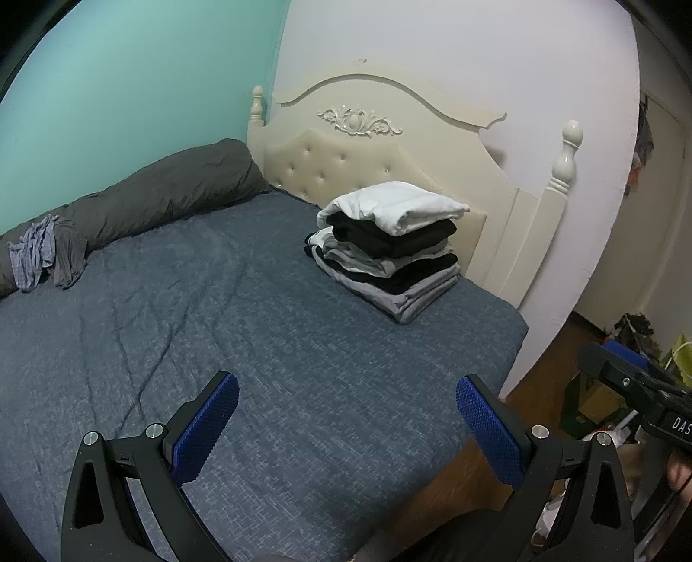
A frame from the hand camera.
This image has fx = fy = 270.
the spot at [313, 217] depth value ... 100.0 cm.
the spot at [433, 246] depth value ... 58.1 cm.
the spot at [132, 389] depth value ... 35.2 cm.
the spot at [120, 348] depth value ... 41.2 cm.
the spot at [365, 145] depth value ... 80.7 cm.
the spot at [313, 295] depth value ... 65.2 cm.
